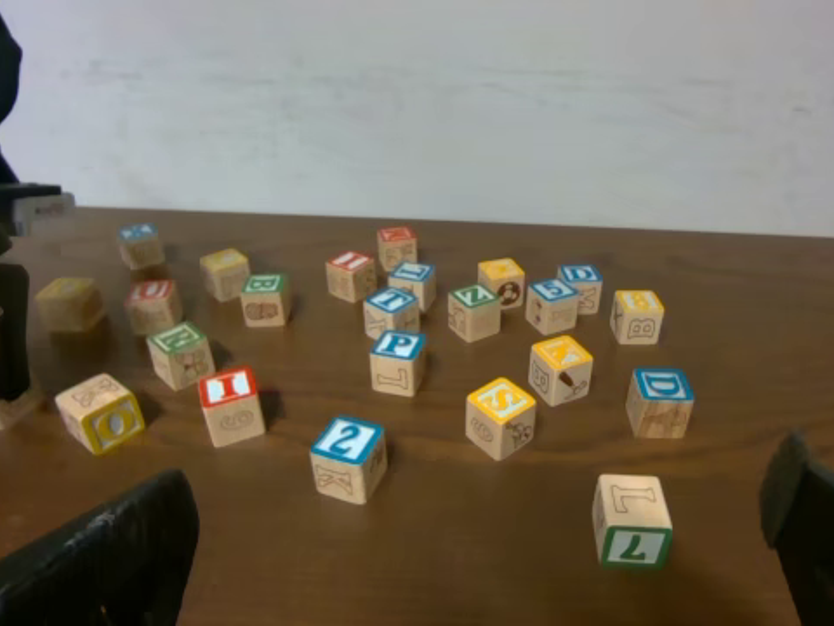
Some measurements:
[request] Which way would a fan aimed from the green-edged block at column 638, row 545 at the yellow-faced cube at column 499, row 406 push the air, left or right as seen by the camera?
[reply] Left.
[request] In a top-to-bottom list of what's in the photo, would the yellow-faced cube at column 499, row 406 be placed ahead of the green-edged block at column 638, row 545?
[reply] Yes.
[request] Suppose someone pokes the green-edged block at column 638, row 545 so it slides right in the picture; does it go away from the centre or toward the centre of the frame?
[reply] Away from the centre.
